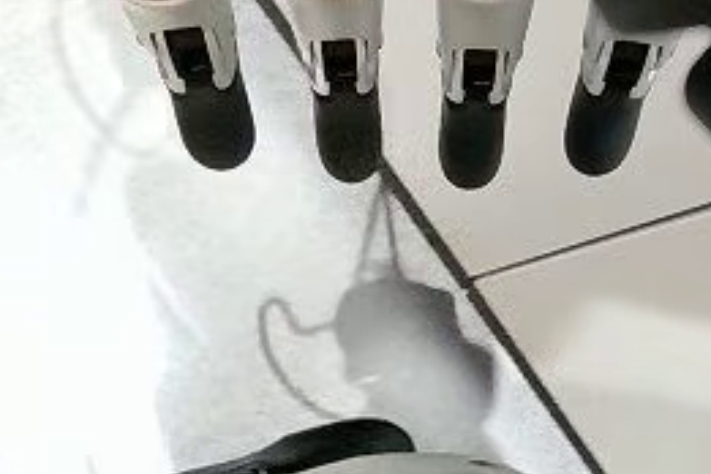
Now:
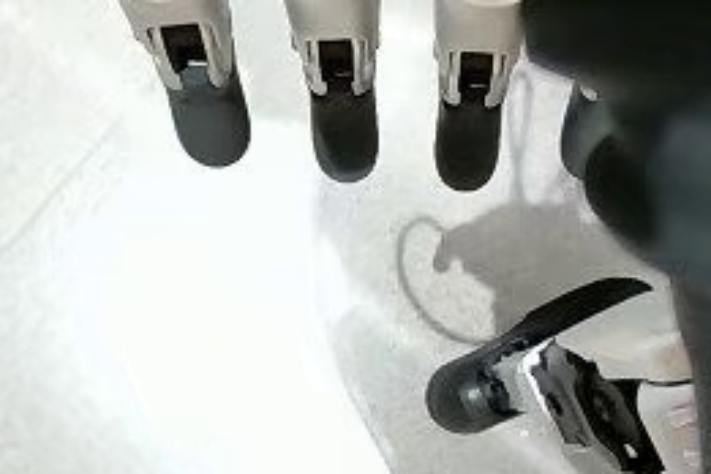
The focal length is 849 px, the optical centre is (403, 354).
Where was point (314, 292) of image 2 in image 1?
[41, 369]
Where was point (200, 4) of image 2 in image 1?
on the gripper
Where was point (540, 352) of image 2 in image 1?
out of view
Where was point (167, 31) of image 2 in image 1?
on the gripper
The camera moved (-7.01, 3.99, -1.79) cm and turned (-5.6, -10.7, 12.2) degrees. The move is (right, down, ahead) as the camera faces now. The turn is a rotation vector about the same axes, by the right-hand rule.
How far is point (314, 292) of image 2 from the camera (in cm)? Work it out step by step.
Match in image 1: (41, 369)
Lens distortion: small
Corrected for the turn = (41, 369) rotated by (5.6, 10.7, -12.2) degrees = (218, 343)
Parallax in x = 218 - 314 = -96 px
Pixels from centre = 218 - 403 = -185 px
Depth = (focal length × move right - pixels from centre × move ahead) / parallax = (849 × (-7.01) - (-185) × (-1.79)) / (-96) = (-5951.49 - 331.15) / (-96) = -6282.64 / (-96) = 65.4 cm
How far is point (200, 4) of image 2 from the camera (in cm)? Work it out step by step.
Match in image 1: it moves with the camera, so can't triangulate
Depth ≈ 13.7 cm
